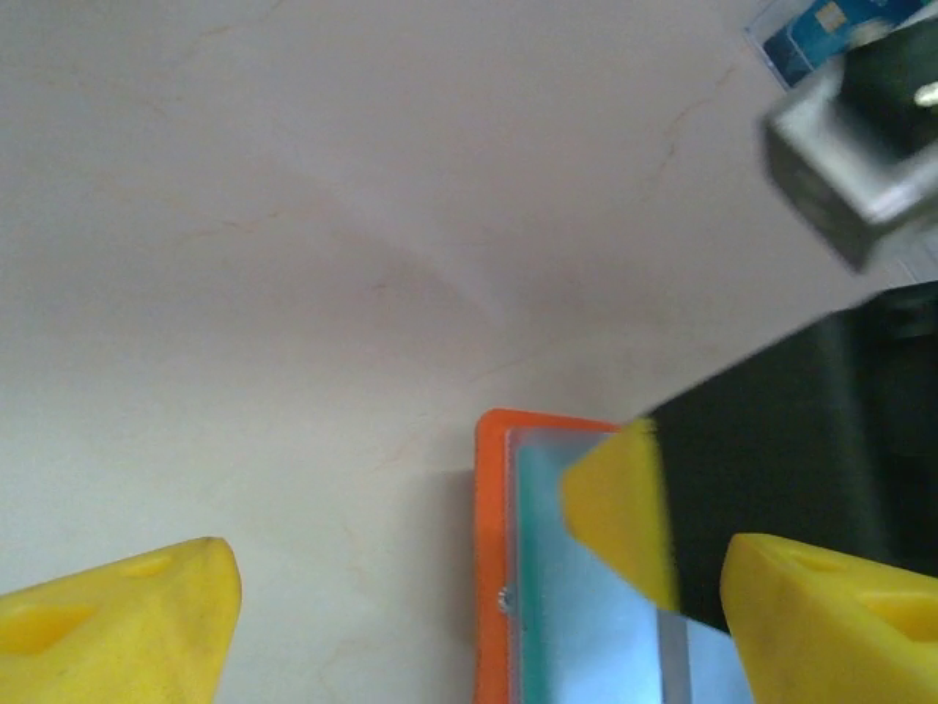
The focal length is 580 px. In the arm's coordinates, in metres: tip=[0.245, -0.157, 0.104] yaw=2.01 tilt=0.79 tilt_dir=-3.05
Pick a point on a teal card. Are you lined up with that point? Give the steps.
Teal card: pixel (570, 634)
Spot straight below the gripper: (384, 544)
Offset right in the image ≈ 0.042 m
Offset up in the image ≈ -0.022 m
Image right, in the arm's axes = (cos(yaw), sin(yaw)) = (cos(2.01), sin(2.01)) = (-0.425, 0.905)
Image up, in the arm's axes = (-sin(yaw), cos(yaw)) = (-0.905, -0.425)
Move = offset right × image right + offset up × image up = 0.042 × (-0.425, 0.905) + (-0.022) × (-0.905, -0.425) = (0.002, 0.047) m
Goal = tip + move = (0.245, -0.157) + (0.002, 0.047) = (0.247, -0.110) m
Length of the move = √(0.002² + 0.047²) = 0.047 m
Lined up (within 0.02 m)? 0.047 ≥ 0.02, so no
